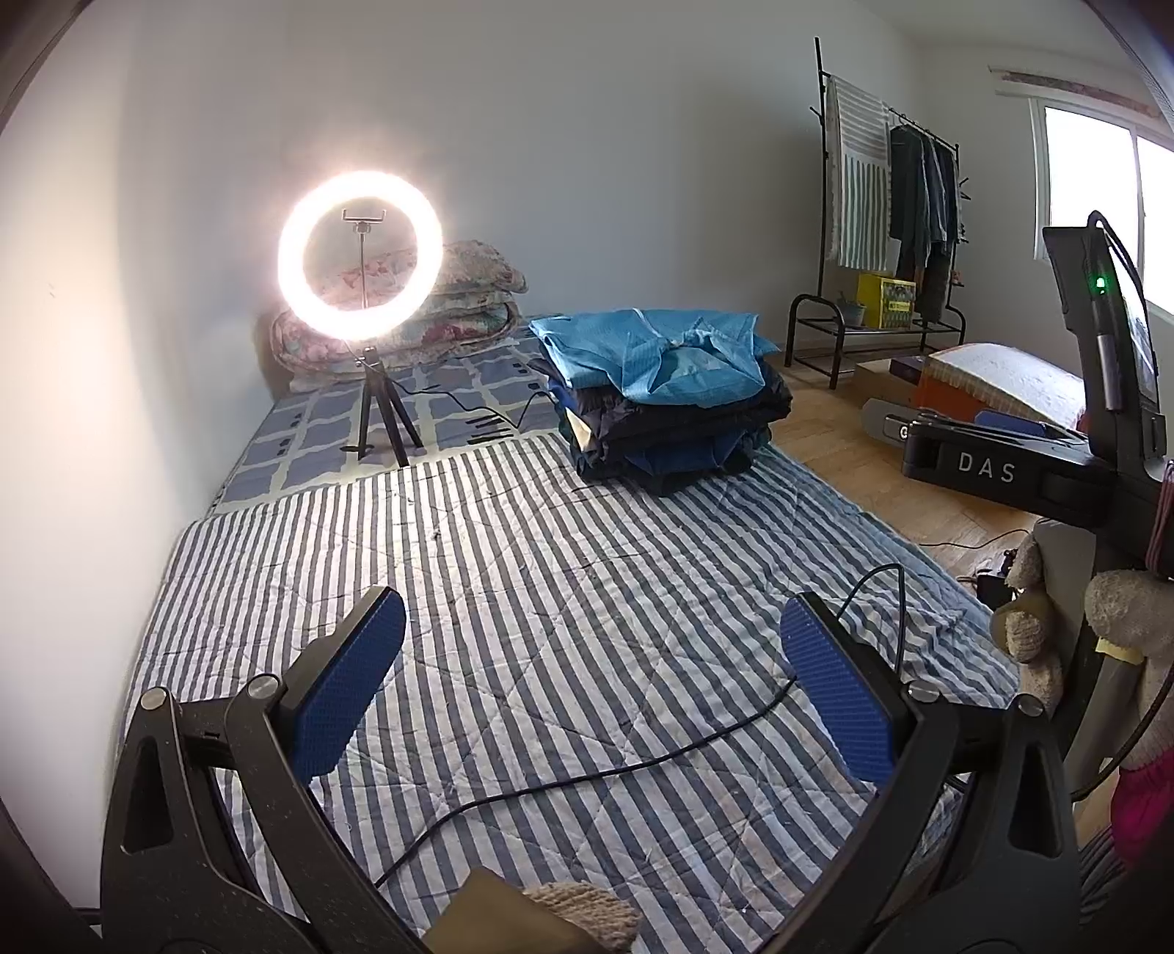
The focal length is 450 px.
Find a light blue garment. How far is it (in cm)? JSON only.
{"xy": [662, 356], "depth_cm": 58.5}
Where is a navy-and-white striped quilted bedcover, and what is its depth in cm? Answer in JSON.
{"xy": [585, 627], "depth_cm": 41.4}
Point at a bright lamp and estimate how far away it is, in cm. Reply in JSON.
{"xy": [368, 323], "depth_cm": 60.6}
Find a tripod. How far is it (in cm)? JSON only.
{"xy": [376, 385], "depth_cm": 66.0}
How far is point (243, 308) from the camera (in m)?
0.870
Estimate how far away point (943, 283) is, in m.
1.810
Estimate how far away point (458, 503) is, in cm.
60.4
